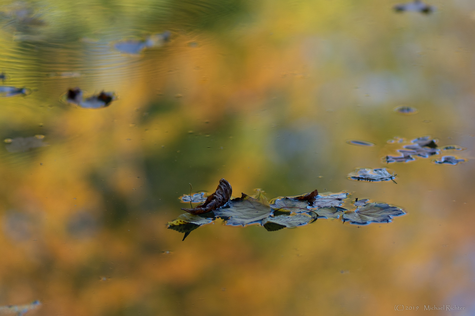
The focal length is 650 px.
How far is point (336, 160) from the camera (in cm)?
91.2
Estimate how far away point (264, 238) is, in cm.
77.0
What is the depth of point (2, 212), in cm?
83.8
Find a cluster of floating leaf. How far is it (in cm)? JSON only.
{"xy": [277, 211], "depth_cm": 81.1}
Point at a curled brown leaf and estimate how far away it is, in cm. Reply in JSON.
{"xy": [213, 199], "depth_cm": 81.1}
